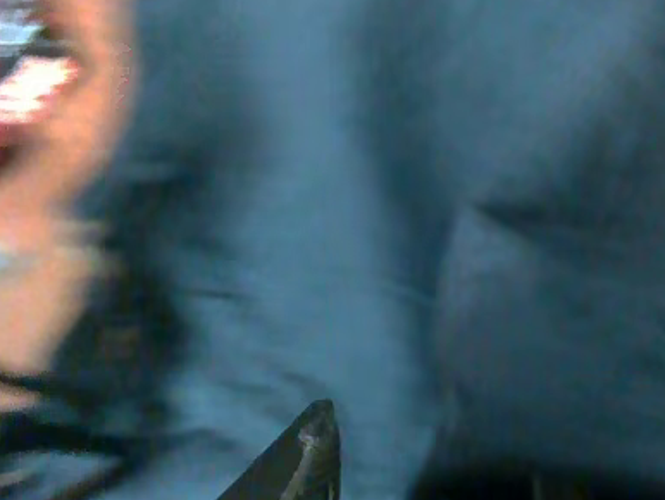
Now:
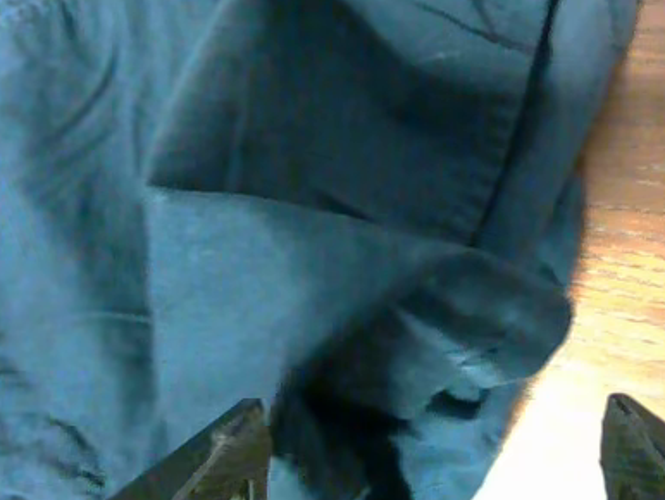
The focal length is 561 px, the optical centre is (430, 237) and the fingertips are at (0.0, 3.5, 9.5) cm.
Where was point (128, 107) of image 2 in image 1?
[476, 84]
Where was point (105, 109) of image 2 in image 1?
[452, 68]
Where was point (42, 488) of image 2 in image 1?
[252, 434]
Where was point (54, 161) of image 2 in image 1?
[384, 98]
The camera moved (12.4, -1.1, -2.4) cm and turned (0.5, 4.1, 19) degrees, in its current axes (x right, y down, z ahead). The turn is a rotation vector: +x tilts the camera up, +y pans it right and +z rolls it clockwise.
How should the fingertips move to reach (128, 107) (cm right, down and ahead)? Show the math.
Match in image 1: (476, 84)
Lens distortion: small
Corrected for the turn = (476, 84) rotated by (-0.5, -4.1, -19) degrees = (385, 89)
Disparity in x = 385 - 128 = 257 px
Pixels from centre = 385 - 430 = -45 px
Depth = (focal length * move right - pixels from centre * move ahead) / disparity = (561 * 12.4 - (-45) * (-2.4)) / 257 = (6956.4 - 108) / 257 = 6848.4 / 257 = 26.6 cm
Right of the camera = (x - centre x) * depth / focal length = (128 - 430) * 26.6 / 561 = -14.3 cm
Down from the camera = (y - centre y) * depth / focal length = (107 - 237) * 26.6 / 561 = -6.2 cm
Offset = (right, down, depth) - fingertips = (-14.3, -6.2, 26.6) - (0.0, 3.5, 9.5) = (-14.3, -9.7, 17.1) cm
If I closed now, would that point be between the fingertips? no
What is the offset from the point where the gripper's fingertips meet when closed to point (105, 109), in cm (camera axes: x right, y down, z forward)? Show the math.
Match in image 1: (452, 68)
Lens distortion: small
Corrected for the turn = (452, 68) rotated by (-0.5, -4.1, -19) degrees = (357, 81)
Disparity in x = 357 - 105 = 252 px
Pixels from centre = 357 - 430 = -73 px
Depth = (focal length * move right - pixels from centre * move ahead) / disparity = (561 * 12.4 - (-73) * (-2.4)) / 252 = (6956.4 - 175.2) / 252 = 6781.2 / 252 = 26.9 cm
Right of the camera = (x - centre x) * depth / focal length = (105 - 430) * 26.9 / 561 = -15.6 cm
Down from the camera = (y - centre y) * depth / focal length = (109 - 237) * 26.9 / 561 = -6.1 cm
Offset = (right, down, depth) - fingertips = (-15.6, -6.1, 26.9) - (0.0, 3.5, 9.5) = (-15.6, -9.6, 17.4) cm
If I closed now, would that point be between the fingertips? no
